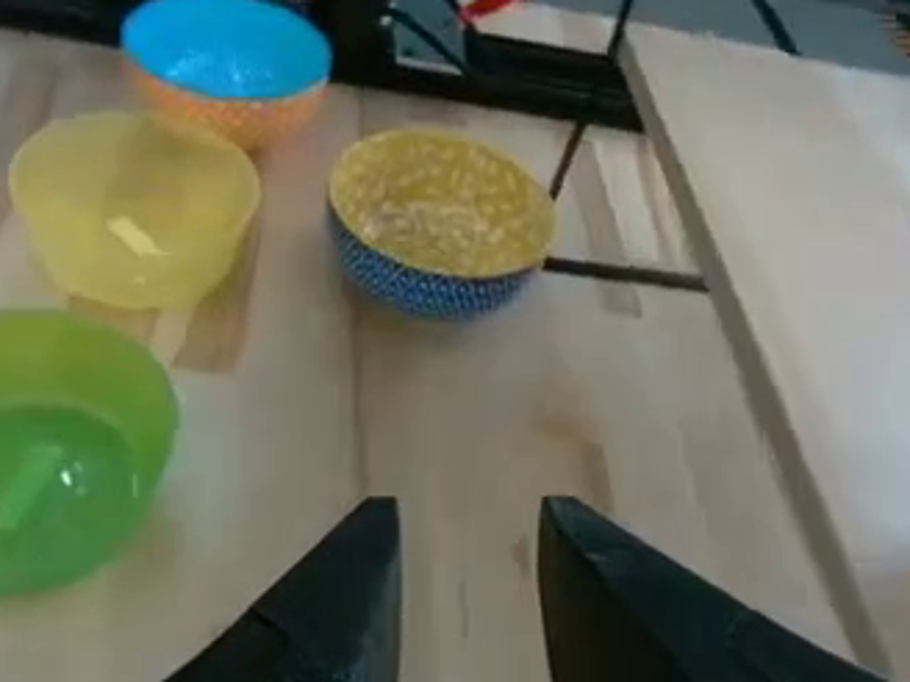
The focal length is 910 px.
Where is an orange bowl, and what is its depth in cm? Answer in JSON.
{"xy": [251, 120], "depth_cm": 49.6}
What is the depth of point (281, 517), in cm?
37.9
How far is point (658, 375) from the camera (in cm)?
48.7
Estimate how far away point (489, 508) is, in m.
0.40
